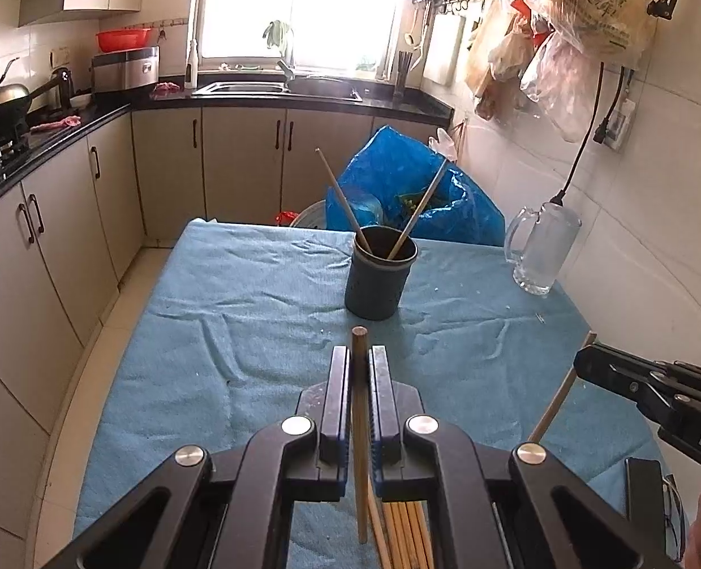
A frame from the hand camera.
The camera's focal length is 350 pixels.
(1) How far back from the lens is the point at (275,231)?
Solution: 1.9 ft
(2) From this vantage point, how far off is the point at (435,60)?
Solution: 4.5 ft
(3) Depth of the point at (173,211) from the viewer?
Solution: 5.0 ft
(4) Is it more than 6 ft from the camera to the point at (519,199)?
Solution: no
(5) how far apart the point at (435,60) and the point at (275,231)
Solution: 4.5 ft
